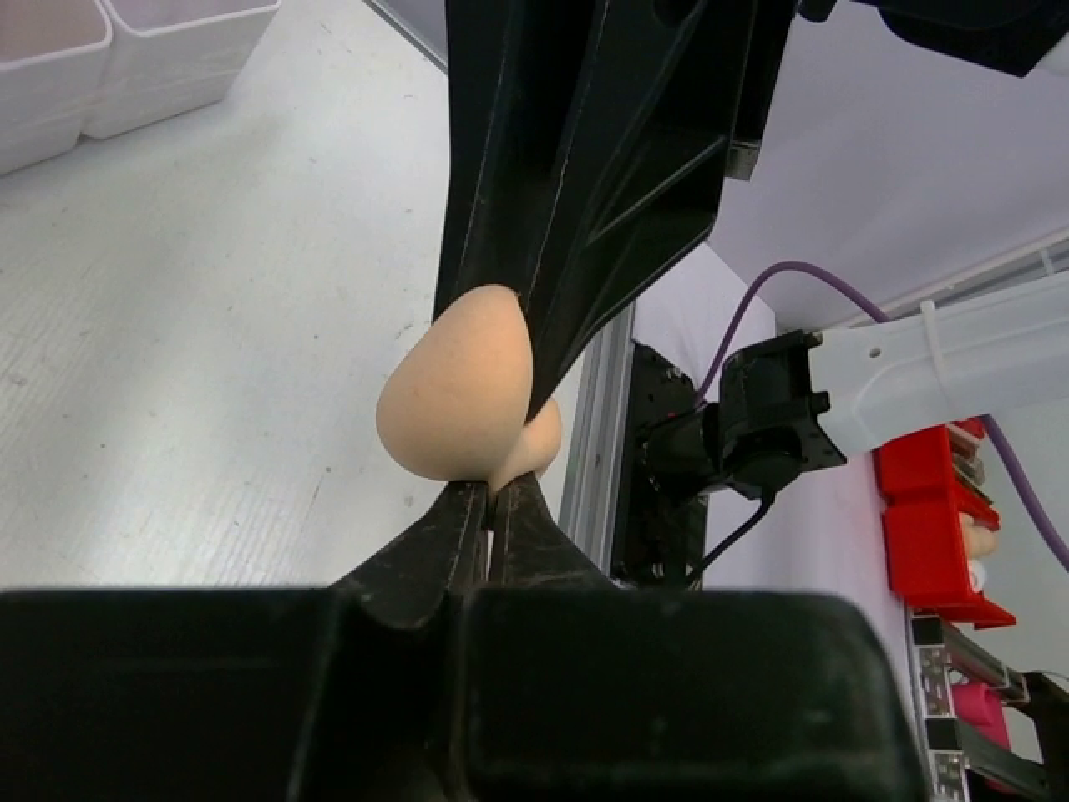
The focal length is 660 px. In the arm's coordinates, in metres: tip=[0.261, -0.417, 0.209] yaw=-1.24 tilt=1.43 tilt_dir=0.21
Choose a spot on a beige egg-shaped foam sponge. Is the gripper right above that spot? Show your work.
Beige egg-shaped foam sponge: at (451, 393)
Where the gripper would land: (498, 481)
Error right in the picture ≈ -0.032 m
Error up in the picture ≈ -0.002 m
Picture right, in the arm's axes = (cos(yaw), sin(yaw)) = (cos(-1.24), sin(-1.24)) = (0.325, -0.946)
Picture up, in the arm's axes = (-sin(yaw), cos(yaw)) = (0.946, 0.325)
Move = error right × picture right + error up × picture up = -0.032 × (0.325, -0.946) + (-0.002) × (0.946, 0.325) = (-0.012, 0.030) m
Target = tip + move = (0.261, -0.417) + (-0.012, 0.030) = (0.249, -0.387) m
Length of the move = √((-0.012)² + 0.030²) = 0.032 m
Lined up (within 0.02 m)? 0.032 ≥ 0.02, so no
